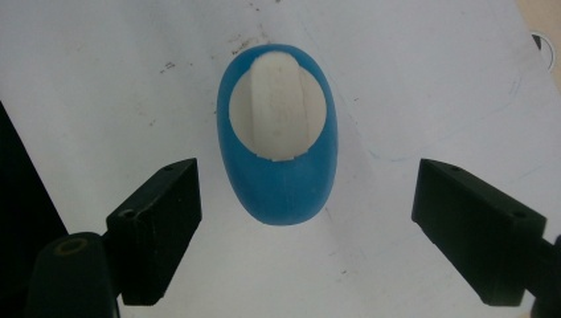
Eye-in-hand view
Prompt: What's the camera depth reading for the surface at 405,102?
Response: 28.6 centimeters

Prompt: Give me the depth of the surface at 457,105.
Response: 28.7 centimeters

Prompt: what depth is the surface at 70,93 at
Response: 28.0 centimeters

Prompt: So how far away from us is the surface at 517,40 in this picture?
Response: 28.9 centimeters

